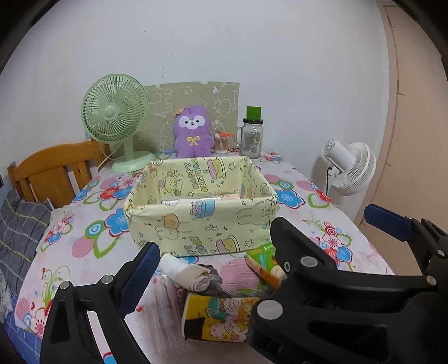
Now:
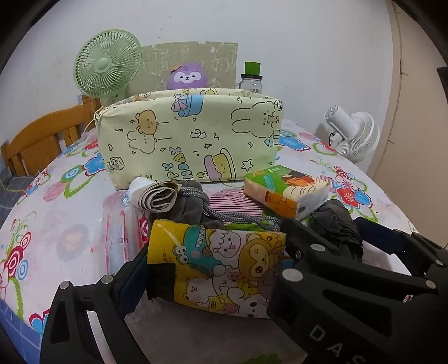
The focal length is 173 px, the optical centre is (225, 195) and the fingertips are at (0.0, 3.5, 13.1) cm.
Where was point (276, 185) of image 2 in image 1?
[267, 264]
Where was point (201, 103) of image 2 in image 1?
[213, 208]
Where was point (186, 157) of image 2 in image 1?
[202, 242]
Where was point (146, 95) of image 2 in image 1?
[158, 164]
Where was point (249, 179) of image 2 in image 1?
[249, 255]
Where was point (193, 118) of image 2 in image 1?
[207, 218]
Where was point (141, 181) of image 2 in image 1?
[170, 258]
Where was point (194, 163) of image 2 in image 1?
[208, 245]
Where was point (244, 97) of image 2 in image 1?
[247, 200]
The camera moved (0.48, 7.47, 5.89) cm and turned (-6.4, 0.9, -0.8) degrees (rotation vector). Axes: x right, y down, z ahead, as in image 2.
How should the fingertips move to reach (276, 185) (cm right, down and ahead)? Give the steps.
Match in image 1: (267, 264)
Lens distortion: too large to triangulate
Depth ≈ 14.7 cm
Right of the camera = (x - centre x) * depth / focal length = (276 - 225) * 14.7 / 173 = 4.3 cm
Down from the camera = (y - centre y) * depth / focal length = (185 - 195) * 14.7 / 173 = -0.8 cm
Offset = (right, down, depth) - fingertips = (4.3, -0.8, 14.7) - (0.0, 3.5, 13.1) = (4.3, -4.3, 1.6) cm
If I closed now, would that point be between the fingertips? no
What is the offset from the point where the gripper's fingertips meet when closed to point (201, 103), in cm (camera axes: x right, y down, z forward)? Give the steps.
Match in image 1: (213, 208)
Lens distortion: too large to triangulate
Depth ≈ 13.6 cm
Right of the camera ≈ -2.1 cm
Down from the camera ≈ -8.2 cm
Offset = (right, down, depth) - fingertips = (-2.1, -8.2, 13.6) - (0.0, 3.5, 13.1) = (-2.1, -11.7, 0.5) cm
If I closed now, would that point be between the fingertips? no
